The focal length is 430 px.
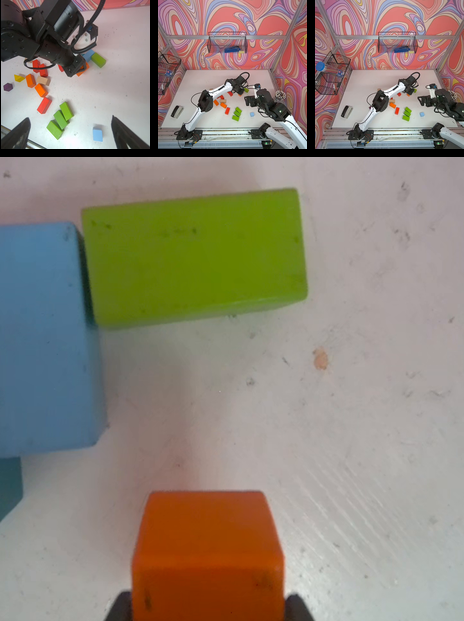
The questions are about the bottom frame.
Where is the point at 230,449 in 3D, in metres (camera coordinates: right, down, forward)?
(-0.001, 0.019, 0.149)

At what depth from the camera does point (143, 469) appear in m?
0.145

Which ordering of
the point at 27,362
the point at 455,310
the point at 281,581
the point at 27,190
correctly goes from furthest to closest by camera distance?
the point at 455,310 > the point at 27,190 > the point at 27,362 > the point at 281,581

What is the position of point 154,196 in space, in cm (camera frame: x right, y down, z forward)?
(-2.6, -5.9, 13.8)

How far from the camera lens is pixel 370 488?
0.160 metres

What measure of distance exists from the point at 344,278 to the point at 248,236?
4.9cm

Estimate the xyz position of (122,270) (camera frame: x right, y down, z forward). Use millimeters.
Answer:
(-29, -30, 112)

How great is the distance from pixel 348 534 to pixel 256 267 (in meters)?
0.096

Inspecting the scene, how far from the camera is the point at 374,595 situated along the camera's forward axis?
16.4cm

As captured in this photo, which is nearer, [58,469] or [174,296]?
[174,296]

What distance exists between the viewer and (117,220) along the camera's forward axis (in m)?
0.111

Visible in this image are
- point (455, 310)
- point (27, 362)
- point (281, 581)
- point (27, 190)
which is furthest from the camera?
point (455, 310)

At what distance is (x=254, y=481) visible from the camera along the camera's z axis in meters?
0.152

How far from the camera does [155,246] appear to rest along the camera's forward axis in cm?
11.3

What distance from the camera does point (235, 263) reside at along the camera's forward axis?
11.7 centimetres

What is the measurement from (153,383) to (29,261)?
0.053m

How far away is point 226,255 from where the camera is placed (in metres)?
0.117

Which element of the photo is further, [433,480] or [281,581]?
[433,480]

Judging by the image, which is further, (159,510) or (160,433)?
(160,433)

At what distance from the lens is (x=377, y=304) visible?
154 millimetres

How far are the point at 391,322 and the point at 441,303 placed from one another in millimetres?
20

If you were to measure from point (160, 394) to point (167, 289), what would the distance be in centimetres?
4.0

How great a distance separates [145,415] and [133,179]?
73 mm
